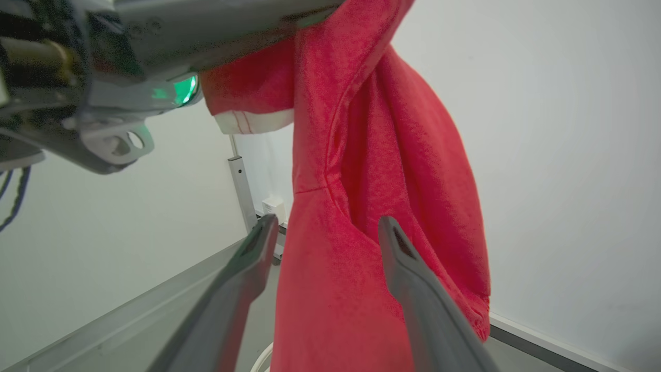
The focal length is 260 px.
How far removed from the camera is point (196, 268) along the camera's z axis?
0.77 meters

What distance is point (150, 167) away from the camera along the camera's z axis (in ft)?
2.11

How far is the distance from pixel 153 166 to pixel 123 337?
1.520 ft

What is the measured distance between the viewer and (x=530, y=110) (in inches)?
16.39

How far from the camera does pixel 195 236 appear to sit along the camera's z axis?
758mm

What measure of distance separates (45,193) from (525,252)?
98.4 cm

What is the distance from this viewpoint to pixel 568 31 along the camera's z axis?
35.5 cm

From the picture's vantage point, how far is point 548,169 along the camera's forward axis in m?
0.42

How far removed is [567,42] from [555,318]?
511mm

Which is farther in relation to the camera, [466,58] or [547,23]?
[466,58]

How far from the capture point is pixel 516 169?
1.497 feet

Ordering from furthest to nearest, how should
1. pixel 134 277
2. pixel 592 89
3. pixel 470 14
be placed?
1. pixel 134 277
2. pixel 470 14
3. pixel 592 89

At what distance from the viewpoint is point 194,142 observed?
71.9 cm

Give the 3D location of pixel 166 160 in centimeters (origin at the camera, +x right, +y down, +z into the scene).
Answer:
(-43.3, -6.6, 66.9)

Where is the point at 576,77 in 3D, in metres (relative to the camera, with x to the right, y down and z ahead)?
(0.359, -0.159, 0.365)

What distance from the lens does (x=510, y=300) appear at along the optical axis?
539mm

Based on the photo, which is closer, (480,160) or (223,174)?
(480,160)

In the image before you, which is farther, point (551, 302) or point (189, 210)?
point (189, 210)

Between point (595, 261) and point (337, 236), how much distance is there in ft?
1.83

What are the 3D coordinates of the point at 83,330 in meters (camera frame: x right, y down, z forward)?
(-0.603, 0.350, 0.562)

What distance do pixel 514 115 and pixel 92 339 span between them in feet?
3.44

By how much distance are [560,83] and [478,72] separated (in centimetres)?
12.3

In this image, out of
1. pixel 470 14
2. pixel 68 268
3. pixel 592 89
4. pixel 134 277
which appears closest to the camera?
pixel 592 89
